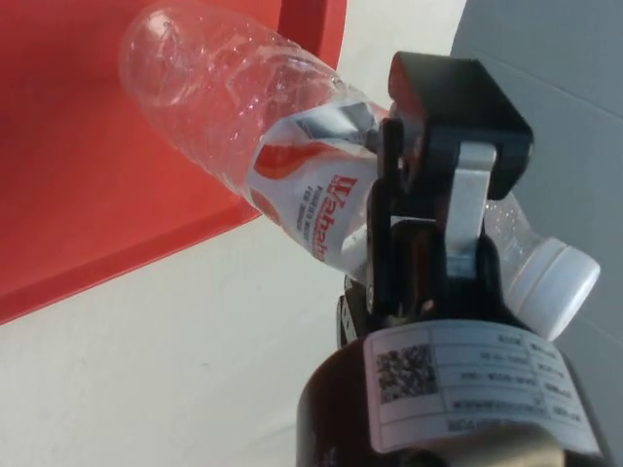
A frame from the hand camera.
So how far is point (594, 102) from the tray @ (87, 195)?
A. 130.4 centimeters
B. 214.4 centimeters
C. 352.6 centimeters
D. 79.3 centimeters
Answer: A. 130.4 centimeters
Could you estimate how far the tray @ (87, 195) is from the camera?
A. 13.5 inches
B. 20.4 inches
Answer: A. 13.5 inches
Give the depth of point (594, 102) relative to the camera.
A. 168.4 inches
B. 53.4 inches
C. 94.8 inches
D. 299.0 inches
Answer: B. 53.4 inches
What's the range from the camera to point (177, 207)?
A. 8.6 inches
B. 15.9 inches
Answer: B. 15.9 inches
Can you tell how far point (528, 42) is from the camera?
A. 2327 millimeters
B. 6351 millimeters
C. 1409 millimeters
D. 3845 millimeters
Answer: C. 1409 millimeters
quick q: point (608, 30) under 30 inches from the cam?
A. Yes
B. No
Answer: B. No
